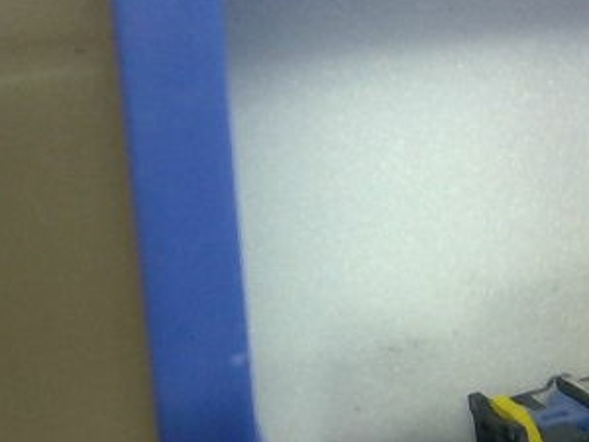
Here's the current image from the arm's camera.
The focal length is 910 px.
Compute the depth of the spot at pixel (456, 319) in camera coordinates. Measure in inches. 10.9 inches
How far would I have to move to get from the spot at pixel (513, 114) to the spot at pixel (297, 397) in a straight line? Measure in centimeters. 10.3 centimeters
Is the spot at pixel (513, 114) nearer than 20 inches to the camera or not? Yep
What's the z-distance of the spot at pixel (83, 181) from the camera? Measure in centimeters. 25.3 centimeters
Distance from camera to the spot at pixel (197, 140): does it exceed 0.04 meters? Yep
